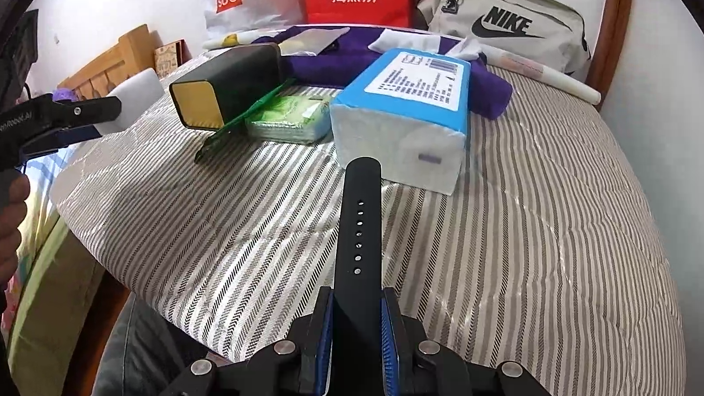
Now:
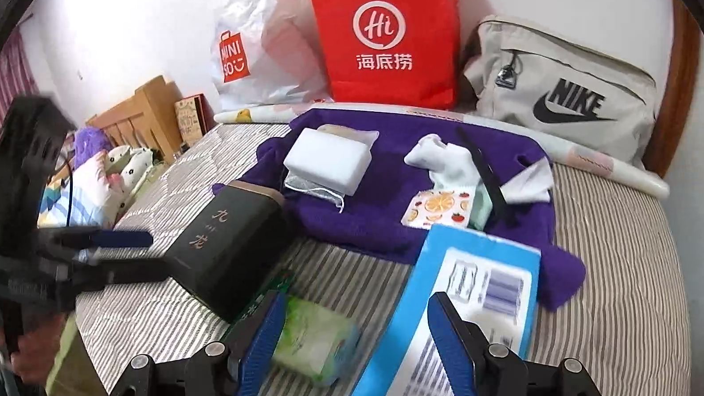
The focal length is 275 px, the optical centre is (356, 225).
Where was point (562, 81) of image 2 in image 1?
[495, 8]
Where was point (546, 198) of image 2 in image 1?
[477, 58]
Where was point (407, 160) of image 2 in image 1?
[370, 46]
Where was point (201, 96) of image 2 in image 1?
[181, 41]
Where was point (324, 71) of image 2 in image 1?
[302, 6]
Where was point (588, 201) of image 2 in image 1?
[520, 85]
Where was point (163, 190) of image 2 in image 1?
hidden
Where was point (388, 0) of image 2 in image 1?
out of view
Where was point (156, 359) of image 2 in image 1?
[142, 177]
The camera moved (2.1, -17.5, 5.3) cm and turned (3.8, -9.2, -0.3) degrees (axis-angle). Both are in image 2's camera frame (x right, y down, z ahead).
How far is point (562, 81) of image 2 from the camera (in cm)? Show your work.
In image 1: (495, 8)
Lens distortion: too large to triangulate
Depth by eye ≈ 26.3 cm
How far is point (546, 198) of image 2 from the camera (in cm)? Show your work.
In image 1: (477, 58)
Lens distortion: too large to triangulate
Depth by eye ≈ 21.9 cm
